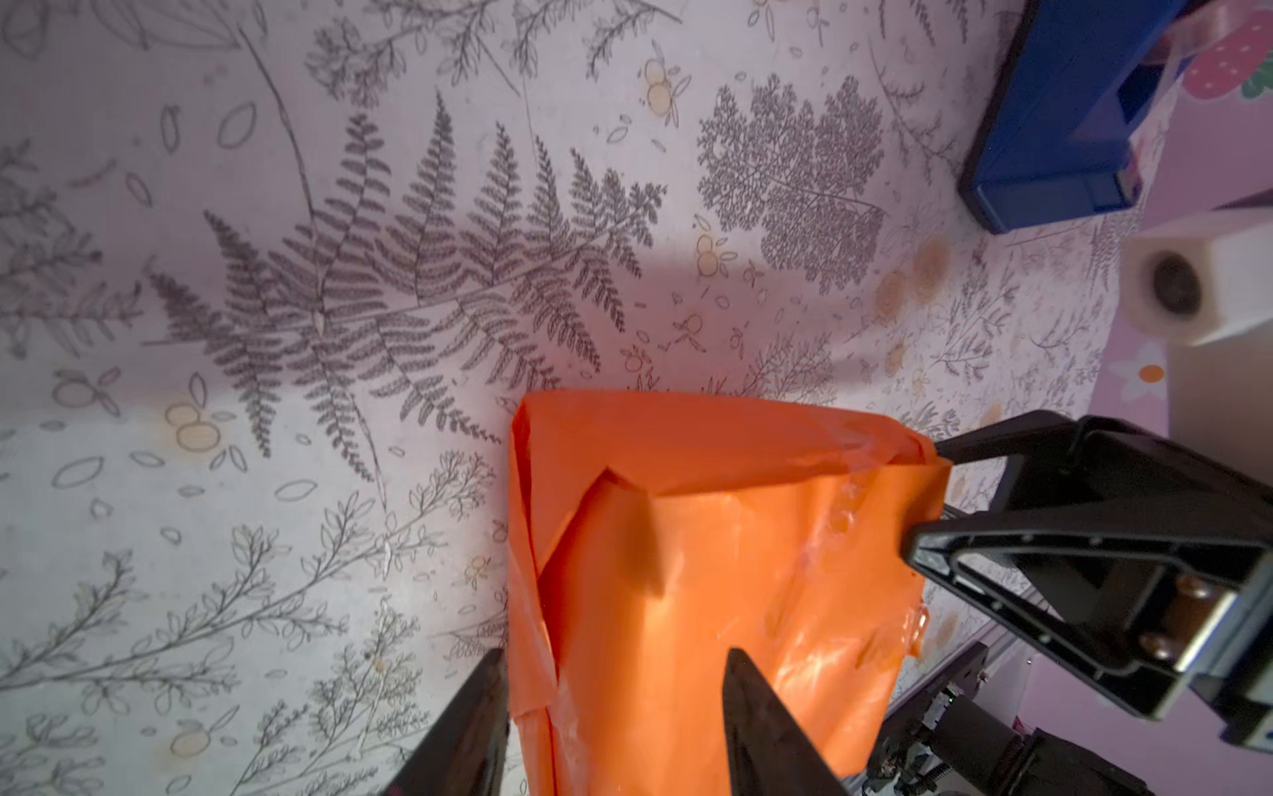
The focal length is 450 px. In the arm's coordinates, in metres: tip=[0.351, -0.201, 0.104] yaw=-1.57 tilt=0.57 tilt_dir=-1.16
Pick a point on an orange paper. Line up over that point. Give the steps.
Orange paper: at (709, 521)
Going straight down, the gripper lands at: (504, 504)
Error right in the image ≈ 0.031 m
Error up in the image ≈ 0.020 m (measured parallel to the ground, though from here the point appears below the landing spot)
Image right, in the arm's axes = (cos(yaw), sin(yaw)) = (cos(-1.57), sin(-1.57)) = (0.001, -1.000)
Image up, in the arm's axes = (-sin(yaw), cos(yaw)) = (1.000, 0.001)
Move = error right × image right + error up × image up = 0.031 × (0.001, -1.000) + 0.020 × (1.000, 0.001) = (0.020, -0.031) m
Target = tip + move = (0.351, -0.201) + (0.020, -0.031) = (0.371, -0.232) m
Length of the move = √(0.020² + (-0.031)²) = 0.037 m
Lined up already (within 0.02 m)? 0.037 ≥ 0.02, so no
